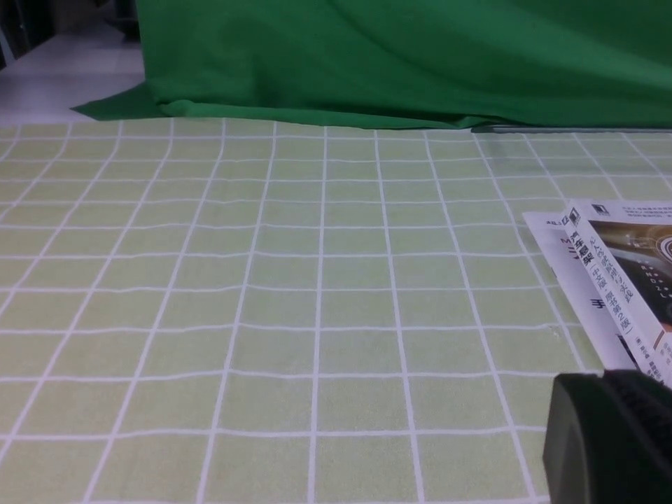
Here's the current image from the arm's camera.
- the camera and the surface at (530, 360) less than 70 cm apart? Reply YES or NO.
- YES.
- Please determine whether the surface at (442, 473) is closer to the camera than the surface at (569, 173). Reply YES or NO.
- YES.
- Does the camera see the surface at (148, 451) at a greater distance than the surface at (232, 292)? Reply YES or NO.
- NO.
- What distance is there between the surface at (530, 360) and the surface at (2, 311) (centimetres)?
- Around 31.6 cm.
